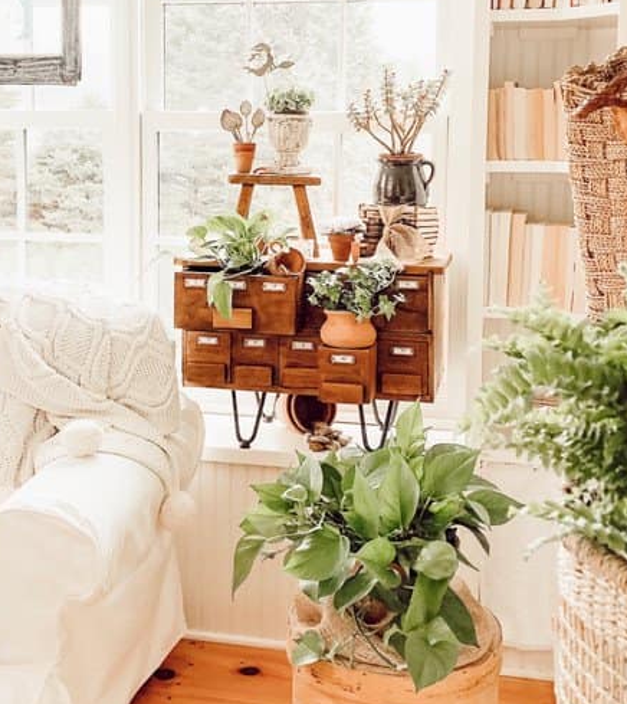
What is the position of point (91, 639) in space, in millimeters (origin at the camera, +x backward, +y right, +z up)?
(-2319, -442, -573)

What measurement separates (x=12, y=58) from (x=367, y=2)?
3.34 feet

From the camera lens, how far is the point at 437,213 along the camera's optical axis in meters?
3.06

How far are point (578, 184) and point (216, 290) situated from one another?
56.2 inches

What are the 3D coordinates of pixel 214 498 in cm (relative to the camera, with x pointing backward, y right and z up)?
(-305, -26, -38)

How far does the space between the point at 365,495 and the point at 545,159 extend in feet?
3.83

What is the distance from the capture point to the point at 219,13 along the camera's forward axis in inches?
130

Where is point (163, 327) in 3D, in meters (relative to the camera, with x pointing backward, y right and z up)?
(-2.87, -0.37, 0.06)

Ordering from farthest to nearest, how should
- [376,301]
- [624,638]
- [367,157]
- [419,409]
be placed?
[367,157] > [376,301] > [419,409] > [624,638]

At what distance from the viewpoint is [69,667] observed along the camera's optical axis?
88.3 inches

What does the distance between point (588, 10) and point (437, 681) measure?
5.34 ft

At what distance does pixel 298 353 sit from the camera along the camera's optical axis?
9.28ft

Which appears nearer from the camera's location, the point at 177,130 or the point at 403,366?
the point at 403,366

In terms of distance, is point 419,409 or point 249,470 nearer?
point 419,409

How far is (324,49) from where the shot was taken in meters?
3.24

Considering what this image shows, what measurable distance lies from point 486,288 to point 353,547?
3.31 ft

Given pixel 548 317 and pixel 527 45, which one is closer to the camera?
pixel 548 317

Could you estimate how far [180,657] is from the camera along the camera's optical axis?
9.91ft

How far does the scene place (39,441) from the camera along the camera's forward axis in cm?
269

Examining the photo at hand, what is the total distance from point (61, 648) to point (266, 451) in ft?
3.09

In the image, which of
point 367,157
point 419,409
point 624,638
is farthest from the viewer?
point 367,157

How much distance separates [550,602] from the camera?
2847mm

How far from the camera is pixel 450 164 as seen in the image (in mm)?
3164
